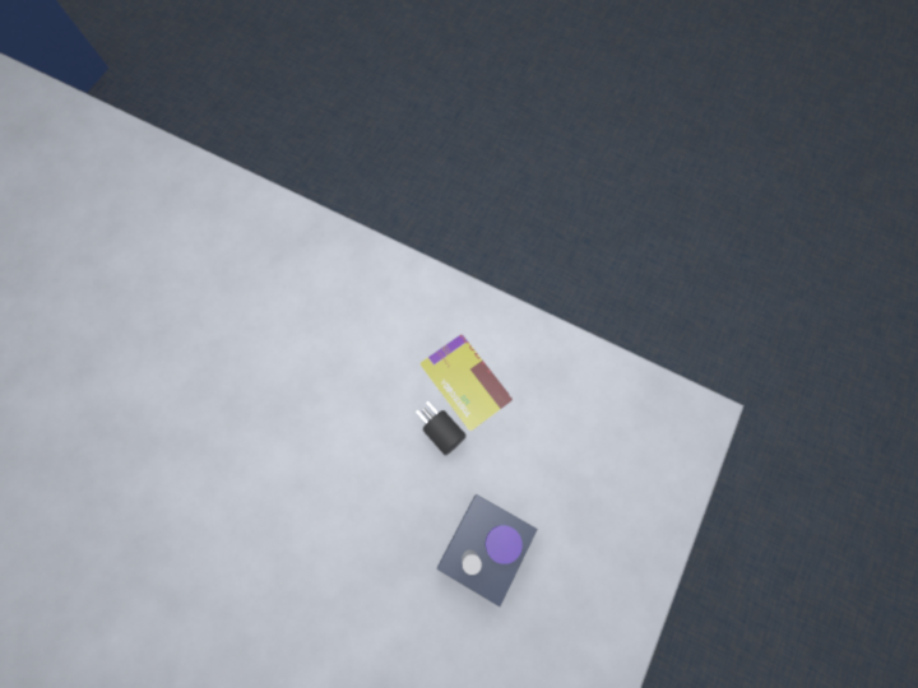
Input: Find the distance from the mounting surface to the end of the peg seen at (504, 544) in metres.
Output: 0.011 metres
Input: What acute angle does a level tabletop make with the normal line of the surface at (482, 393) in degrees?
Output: 90 deg
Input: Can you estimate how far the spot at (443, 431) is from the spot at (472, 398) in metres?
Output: 0.057 metres
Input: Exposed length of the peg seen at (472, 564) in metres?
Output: 0.057 metres
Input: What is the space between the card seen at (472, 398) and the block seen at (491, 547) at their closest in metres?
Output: 0.061 metres
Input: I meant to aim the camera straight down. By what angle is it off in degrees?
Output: 17 deg
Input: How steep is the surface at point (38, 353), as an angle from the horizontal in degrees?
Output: 0 deg
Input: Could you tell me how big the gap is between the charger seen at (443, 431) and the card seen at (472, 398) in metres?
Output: 0.010 metres
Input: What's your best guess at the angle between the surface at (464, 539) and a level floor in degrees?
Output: 0 deg
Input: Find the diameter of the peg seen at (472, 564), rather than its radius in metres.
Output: 0.014 metres
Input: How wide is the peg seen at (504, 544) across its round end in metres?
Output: 0.029 metres
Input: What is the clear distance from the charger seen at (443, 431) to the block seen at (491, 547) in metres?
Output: 0.045 metres
